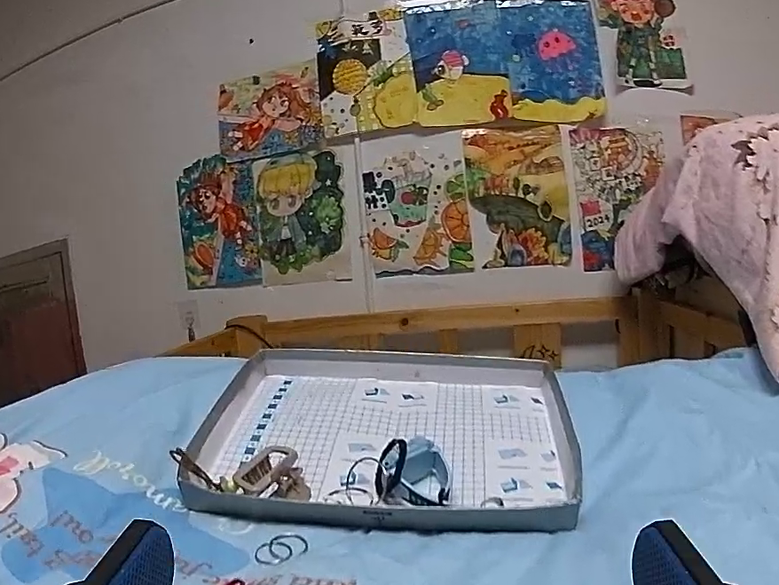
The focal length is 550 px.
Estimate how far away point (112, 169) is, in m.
1.482
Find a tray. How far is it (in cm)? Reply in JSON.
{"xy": [384, 516], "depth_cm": 42.9}
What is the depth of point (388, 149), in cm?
134.8
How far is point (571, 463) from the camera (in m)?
0.480
